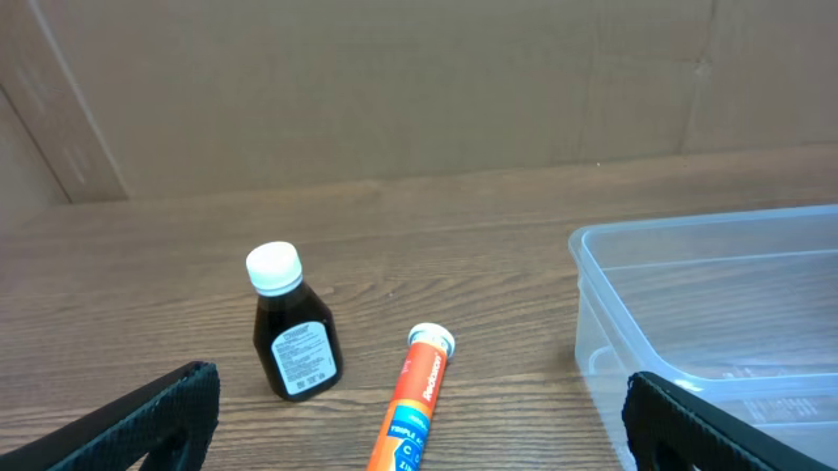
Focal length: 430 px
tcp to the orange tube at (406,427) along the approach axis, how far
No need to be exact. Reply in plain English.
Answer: The approach-axis offset between the TCP and the orange tube at (406,427) is 0.10 m.
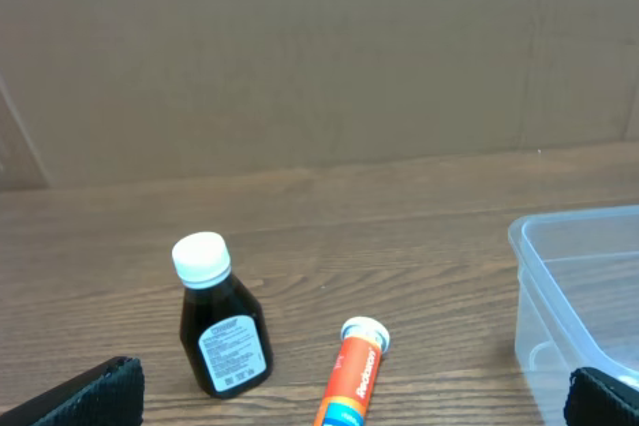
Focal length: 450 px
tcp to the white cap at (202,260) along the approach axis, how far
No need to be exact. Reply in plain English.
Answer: The approach-axis offset between the TCP and the white cap at (202,260) is 0.15 m.
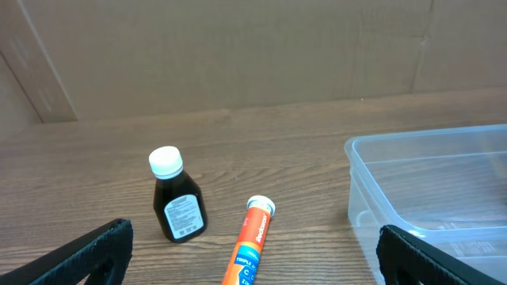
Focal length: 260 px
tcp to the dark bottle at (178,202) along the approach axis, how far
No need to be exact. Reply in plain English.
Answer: The approach-axis offset between the TCP and the dark bottle at (178,202) is 0.14 m.
